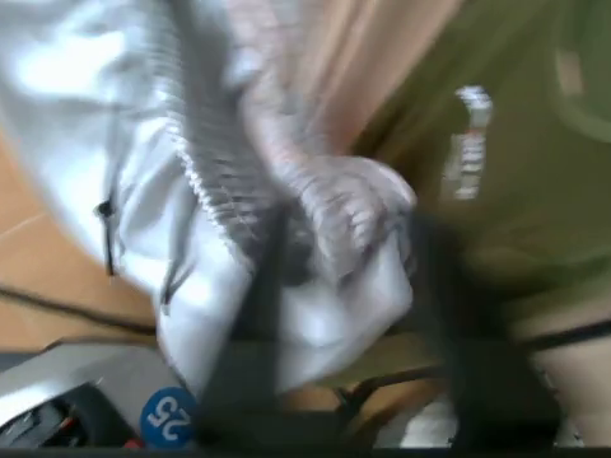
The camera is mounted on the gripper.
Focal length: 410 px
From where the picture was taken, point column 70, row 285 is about thirty-eight inches away.
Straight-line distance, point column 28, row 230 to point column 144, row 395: twenty-one inches.
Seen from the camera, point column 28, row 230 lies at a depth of thirty-nine inches.
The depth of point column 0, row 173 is forty-one inches.
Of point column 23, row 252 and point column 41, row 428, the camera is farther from point column 23, row 252.
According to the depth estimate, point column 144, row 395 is twenty-eight inches from the camera.
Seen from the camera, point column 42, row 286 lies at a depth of thirty-eight inches.
